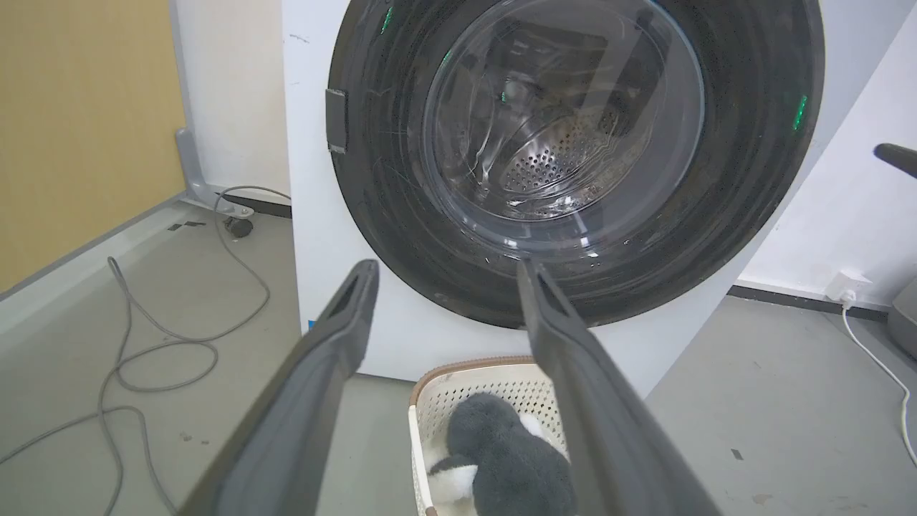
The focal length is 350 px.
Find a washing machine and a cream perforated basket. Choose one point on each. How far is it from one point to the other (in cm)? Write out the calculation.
Washing machine: pixel (574, 133), depth ≈ 43.3 cm
Cream perforated basket: pixel (507, 377), depth ≈ 56.0 cm
Difference across the image ≈ 35.4 cm
Depth difference = 56.0 − 43.3 = 12.7 cm
Distance = √(difference across the image² + depth difference²) = √(35.4² + 12.7²) = 37.6 cm
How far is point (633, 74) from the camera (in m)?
0.376
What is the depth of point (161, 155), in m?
0.856
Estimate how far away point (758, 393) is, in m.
0.784
